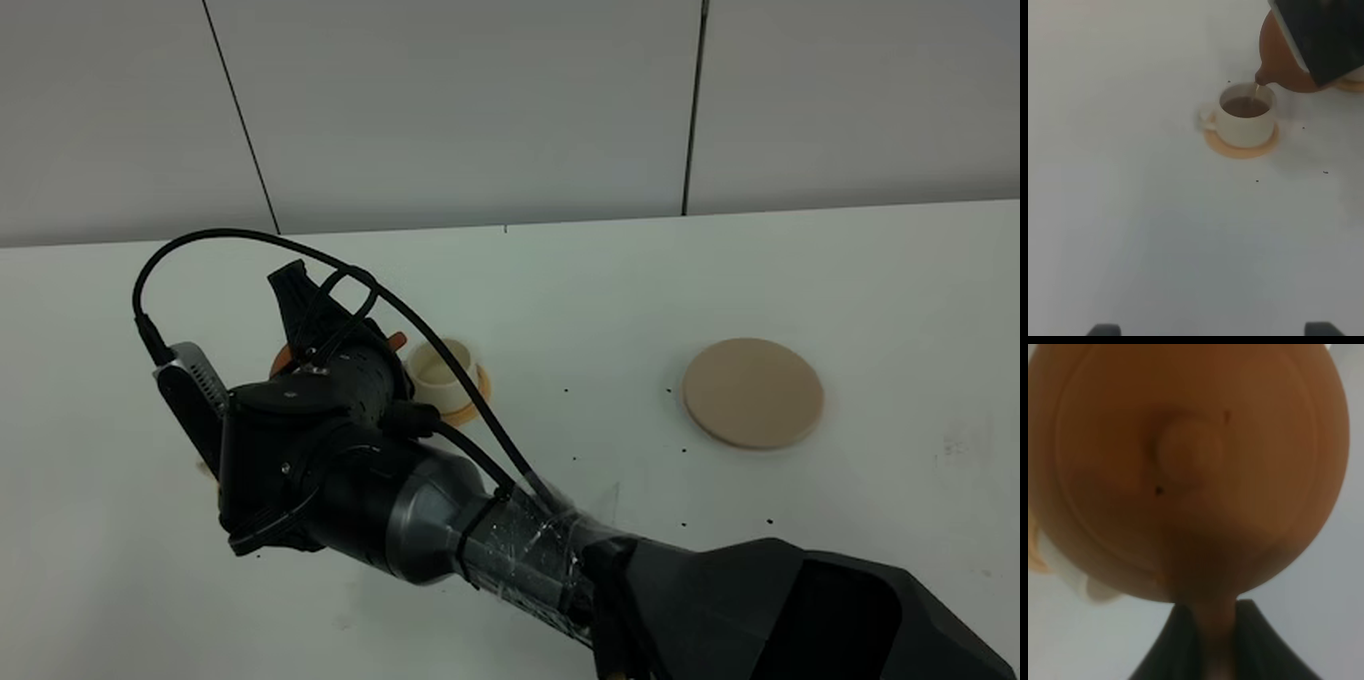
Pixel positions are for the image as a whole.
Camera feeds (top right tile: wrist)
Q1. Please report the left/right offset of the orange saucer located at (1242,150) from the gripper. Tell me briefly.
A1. About 0.038 m right.

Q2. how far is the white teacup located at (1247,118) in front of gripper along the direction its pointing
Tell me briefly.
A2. Approximately 0.241 m.

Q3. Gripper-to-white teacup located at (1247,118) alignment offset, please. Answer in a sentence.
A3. Move 0.039 m right and 0.008 m up to align with the white teacup located at (1247,118).

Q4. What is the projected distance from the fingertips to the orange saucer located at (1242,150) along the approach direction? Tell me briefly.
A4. The orange saucer located at (1242,150): 0.259 m.

